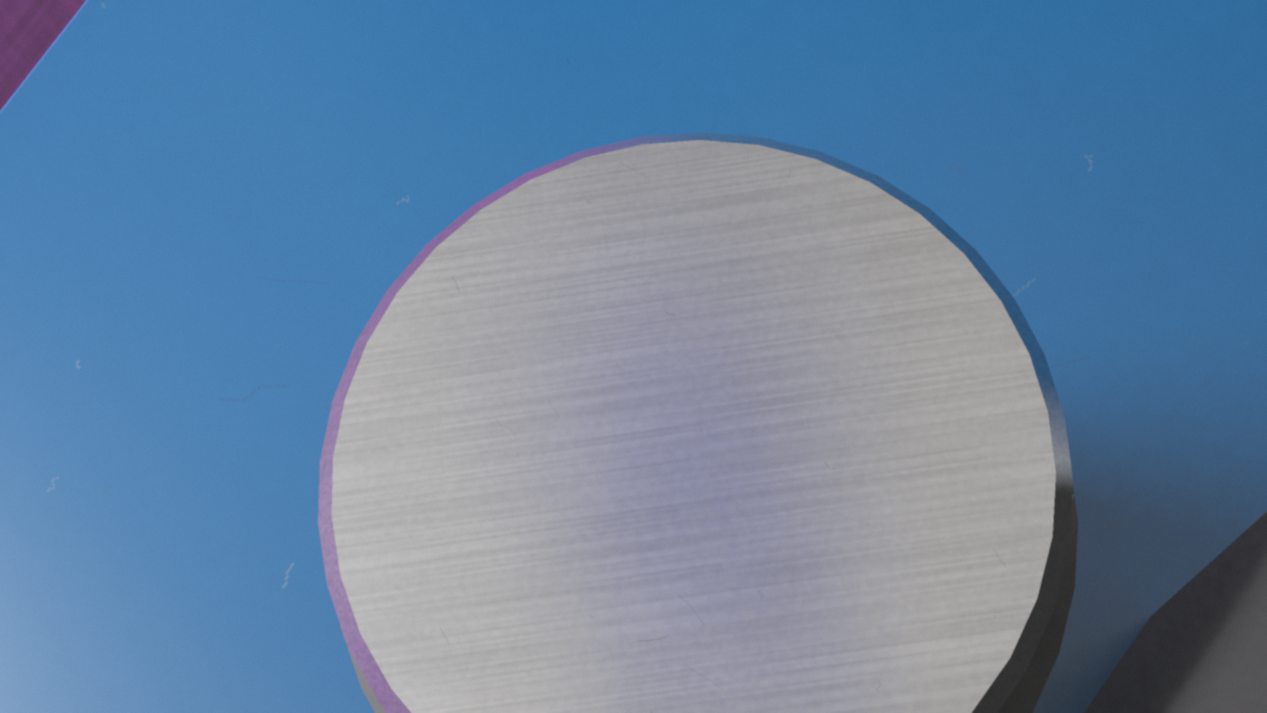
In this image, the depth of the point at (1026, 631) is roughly 0.160m.
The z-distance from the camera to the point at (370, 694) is 0.183m.
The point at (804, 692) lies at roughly 0.160m from the camera.
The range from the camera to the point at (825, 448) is 0.168m.
